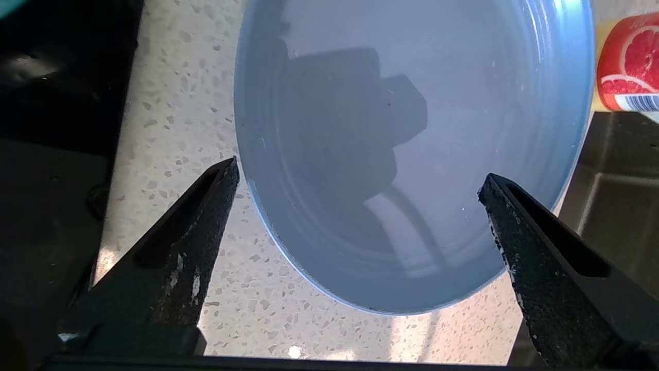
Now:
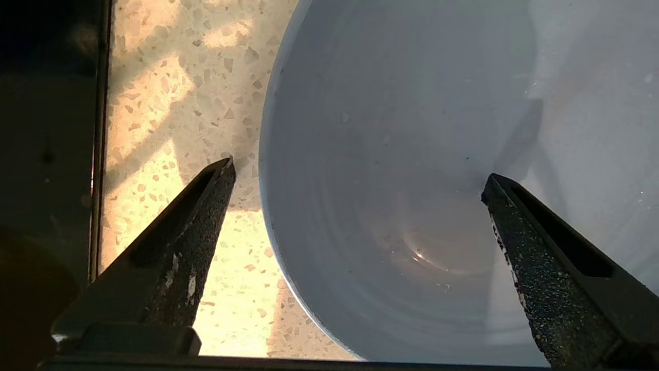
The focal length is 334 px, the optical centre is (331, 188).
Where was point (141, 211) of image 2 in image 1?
[149, 210]
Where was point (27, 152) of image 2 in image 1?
[27, 150]
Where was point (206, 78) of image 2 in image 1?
[223, 79]
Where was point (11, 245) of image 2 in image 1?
out of view
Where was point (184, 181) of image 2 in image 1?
[197, 175]
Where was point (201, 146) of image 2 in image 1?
[214, 141]
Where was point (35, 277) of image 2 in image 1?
[12, 301]
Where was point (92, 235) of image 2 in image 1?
[94, 239]
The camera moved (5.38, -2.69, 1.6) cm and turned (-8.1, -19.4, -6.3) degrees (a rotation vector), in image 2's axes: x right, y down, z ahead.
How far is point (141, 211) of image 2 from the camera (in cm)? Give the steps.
Match in image 1: (149, 210)
Lens distortion: small
With the camera's turn undone = (149, 210) rotated by (8.1, 19.4, 6.3) degrees = (278, 150)
Shift in x = 278 - 141 = 137 px
Pixels from centre = 278 - 331 = -53 px
Depth = (focal length * move right - pixels from centre * move ahead) / shift = (334 * 5.38 - (-53) * 1.6) / 137 = (1796.92 - (-84.8)) / 137 = 1881.72 / 137 = 13.7 cm
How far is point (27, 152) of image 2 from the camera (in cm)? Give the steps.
Match in image 1: (27, 150)
Lens distortion: small
With the camera's turn undone = (27, 150) rotated by (8.1, 19.4, 6.3) degrees = (191, 91)
Shift in x = 191 - 27 = 164 px
Pixels from centre = 191 - 331 = -140 px
Depth = (focal length * move right - pixels from centre * move ahead) / shift = (334 * 5.38 - (-140) * 1.6) / 164 = (1796.92 - (-224)) / 164 = 2020.92 / 164 = 12.3 cm
